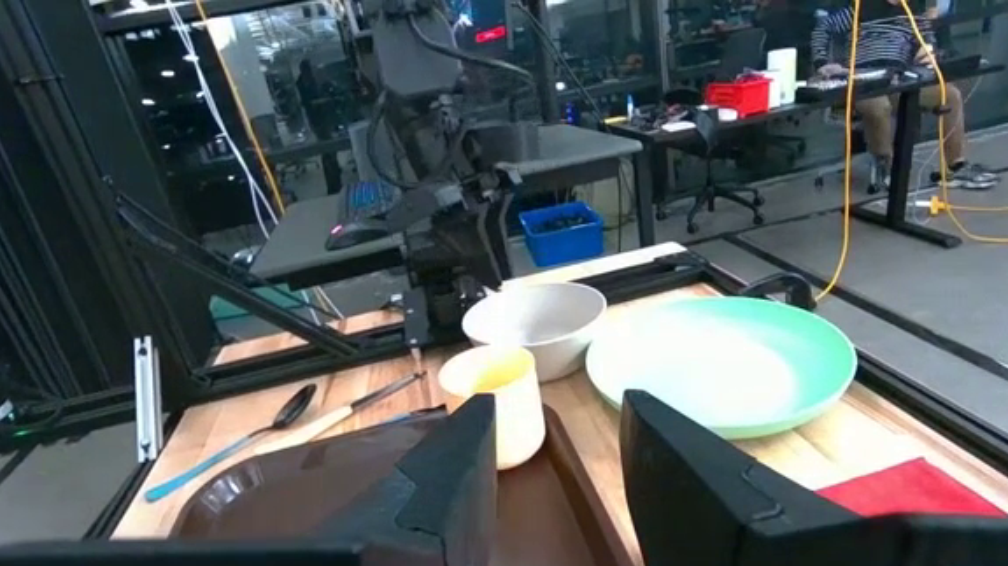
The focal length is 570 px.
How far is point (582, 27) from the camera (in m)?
3.534
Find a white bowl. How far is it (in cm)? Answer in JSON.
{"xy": [539, 318], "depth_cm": 73.4}
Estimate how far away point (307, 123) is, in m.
3.641
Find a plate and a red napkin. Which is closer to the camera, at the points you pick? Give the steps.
Plate: pixel (742, 360), depth ≈ 61.0 cm
Red napkin: pixel (908, 488), depth ≈ 40.6 cm
Comparison: 40.6 < 61.0
Closer: red napkin
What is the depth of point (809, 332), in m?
0.581
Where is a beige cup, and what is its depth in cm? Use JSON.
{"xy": [488, 368], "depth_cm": 52.4}
